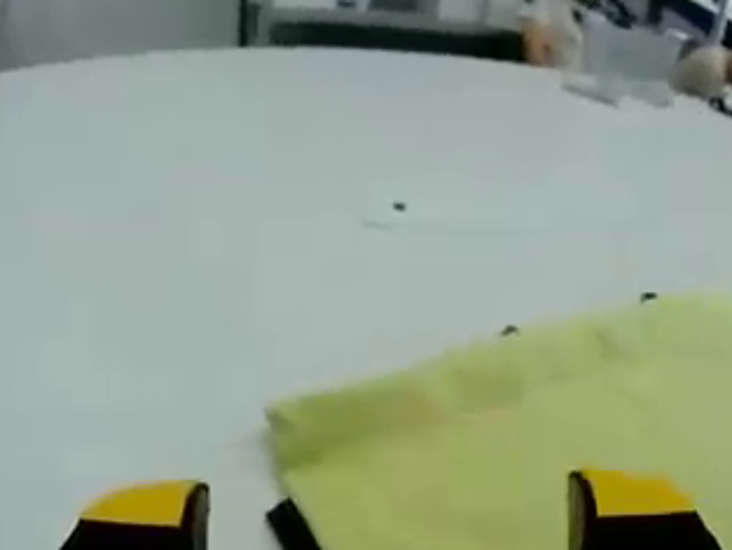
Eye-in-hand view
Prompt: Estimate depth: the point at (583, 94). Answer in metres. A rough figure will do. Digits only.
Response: 0.82

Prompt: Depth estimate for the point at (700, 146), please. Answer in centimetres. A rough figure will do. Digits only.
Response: 68

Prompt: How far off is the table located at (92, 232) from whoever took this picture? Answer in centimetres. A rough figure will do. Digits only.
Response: 28

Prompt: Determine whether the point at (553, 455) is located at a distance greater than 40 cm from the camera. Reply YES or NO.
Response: NO

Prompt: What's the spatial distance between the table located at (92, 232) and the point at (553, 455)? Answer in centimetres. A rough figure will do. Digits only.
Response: 29

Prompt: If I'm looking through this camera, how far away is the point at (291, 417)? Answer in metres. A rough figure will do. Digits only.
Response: 0.17

